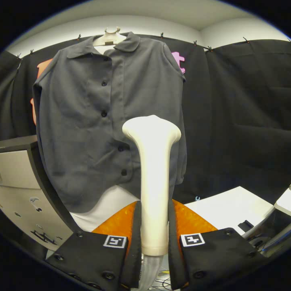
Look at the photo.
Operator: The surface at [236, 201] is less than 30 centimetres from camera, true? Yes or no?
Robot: No.
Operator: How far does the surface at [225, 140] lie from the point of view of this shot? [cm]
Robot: Around 107.6 centimetres.
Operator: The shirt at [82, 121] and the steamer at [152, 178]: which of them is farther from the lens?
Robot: The shirt.
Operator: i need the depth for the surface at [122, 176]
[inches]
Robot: Around 13.1 inches.
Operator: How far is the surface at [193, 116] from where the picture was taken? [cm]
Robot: Around 111.3 centimetres.
